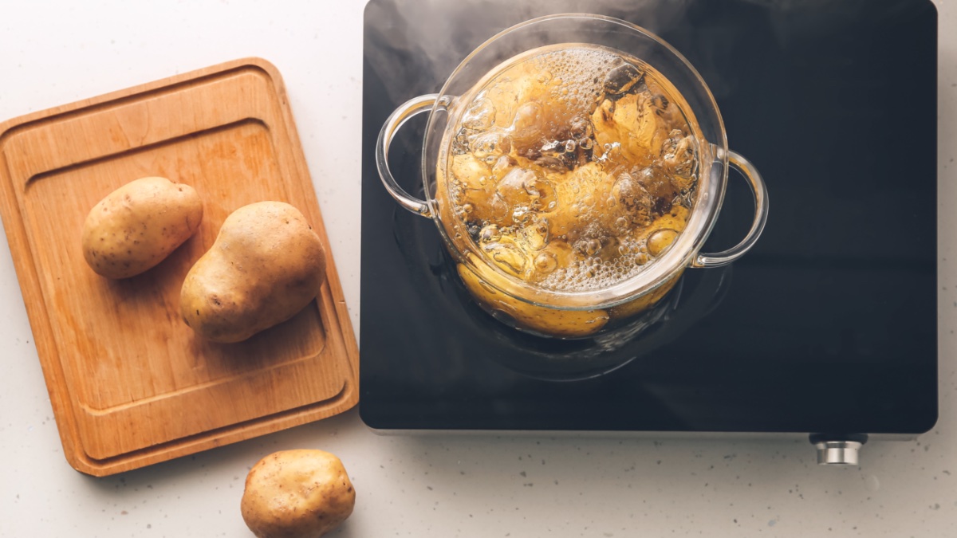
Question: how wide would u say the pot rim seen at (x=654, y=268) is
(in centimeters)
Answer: 19.0

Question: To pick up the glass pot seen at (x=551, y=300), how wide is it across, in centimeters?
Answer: 26.2

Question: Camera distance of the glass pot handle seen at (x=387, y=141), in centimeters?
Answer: 71.5

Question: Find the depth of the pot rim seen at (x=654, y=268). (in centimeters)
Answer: 66.8

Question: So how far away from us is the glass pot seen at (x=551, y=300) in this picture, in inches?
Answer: 26.2

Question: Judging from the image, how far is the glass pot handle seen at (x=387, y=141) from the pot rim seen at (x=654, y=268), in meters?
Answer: 0.200

